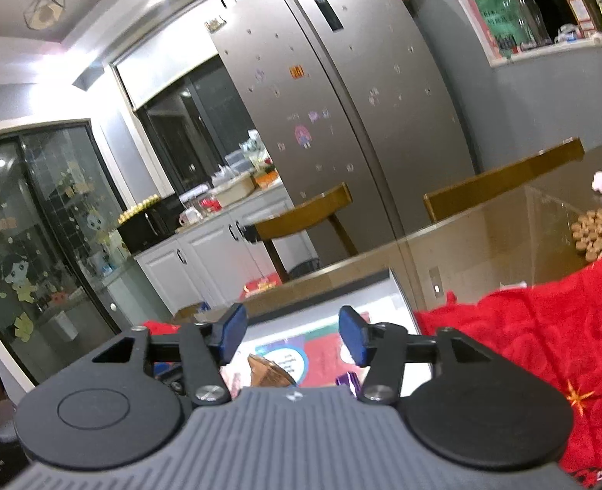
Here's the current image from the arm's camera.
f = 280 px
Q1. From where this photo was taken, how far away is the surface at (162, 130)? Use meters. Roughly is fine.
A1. Its depth is about 2.1m.

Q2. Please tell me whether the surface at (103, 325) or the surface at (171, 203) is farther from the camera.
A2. The surface at (171, 203) lies farther out.

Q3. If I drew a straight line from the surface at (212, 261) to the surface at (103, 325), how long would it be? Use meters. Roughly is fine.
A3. ~1.0m

